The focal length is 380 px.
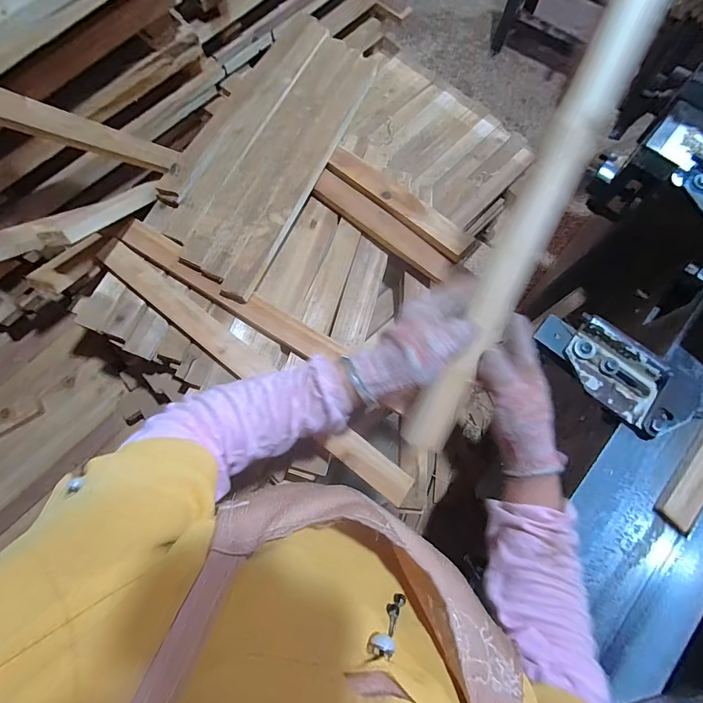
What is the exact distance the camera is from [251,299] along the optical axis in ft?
1.85

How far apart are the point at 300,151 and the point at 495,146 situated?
54.7 centimetres

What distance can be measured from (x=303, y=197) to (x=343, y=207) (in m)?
0.07

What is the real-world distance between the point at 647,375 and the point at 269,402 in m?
0.58

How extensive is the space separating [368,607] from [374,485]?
0.823 ft

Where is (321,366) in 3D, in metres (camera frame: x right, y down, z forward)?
(-0.030, 0.015, 0.379)

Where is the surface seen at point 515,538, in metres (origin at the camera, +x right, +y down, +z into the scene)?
(0.174, 0.199, 0.404)

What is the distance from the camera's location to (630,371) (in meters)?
0.59

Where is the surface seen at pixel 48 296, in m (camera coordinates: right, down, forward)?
(-0.640, -0.116, 0.801)

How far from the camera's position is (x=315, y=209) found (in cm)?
63.5

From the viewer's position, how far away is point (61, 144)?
0.61 m

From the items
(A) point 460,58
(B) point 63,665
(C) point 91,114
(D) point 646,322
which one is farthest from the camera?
(A) point 460,58

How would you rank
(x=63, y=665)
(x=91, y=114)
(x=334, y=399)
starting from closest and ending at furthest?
1. (x=63, y=665)
2. (x=334, y=399)
3. (x=91, y=114)

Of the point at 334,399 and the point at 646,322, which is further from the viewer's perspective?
the point at 646,322

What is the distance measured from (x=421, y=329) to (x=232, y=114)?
1.803 ft

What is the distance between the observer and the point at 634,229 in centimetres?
83.0

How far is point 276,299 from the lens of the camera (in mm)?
589

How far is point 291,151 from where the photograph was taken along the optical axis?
0.62 metres

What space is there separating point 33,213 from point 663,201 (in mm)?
1191

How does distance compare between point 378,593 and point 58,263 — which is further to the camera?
point 58,263

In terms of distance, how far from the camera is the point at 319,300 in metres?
0.58

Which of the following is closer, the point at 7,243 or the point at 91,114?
the point at 7,243

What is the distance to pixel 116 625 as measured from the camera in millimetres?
171
